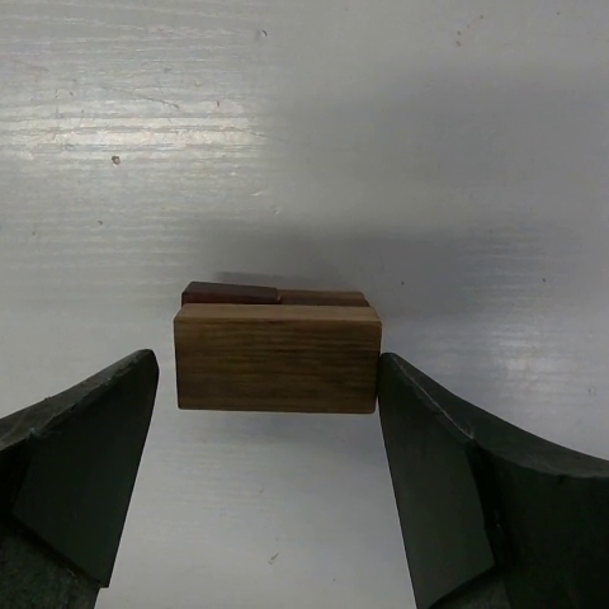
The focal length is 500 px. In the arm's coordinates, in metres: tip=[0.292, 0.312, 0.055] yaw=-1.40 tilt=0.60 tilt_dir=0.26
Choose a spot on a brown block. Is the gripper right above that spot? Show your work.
Brown block: pixel (277, 358)
Where the gripper would land: (264, 364)
Offset right in the image ≈ 0.005 m
Offset up in the image ≈ 0.003 m
Image right, in the arm's axes = (cos(yaw), sin(yaw)) = (cos(-1.40), sin(-1.40)) = (0.170, -0.985)
Image up, in the arm's axes = (-sin(yaw), cos(yaw)) = (0.985, 0.170)
Move = offset right × image right + offset up × image up = 0.005 × (0.170, -0.985) + 0.003 × (0.985, 0.170) = (0.004, -0.004) m
New position = tip + move = (0.292, 0.312) + (0.004, -0.004) = (0.296, 0.308) m
Distance to move = √(0.004² + (-0.004)²) = 0.006 m
Lined up (within 0.02 m)? 0.006 < 0.02, so yes
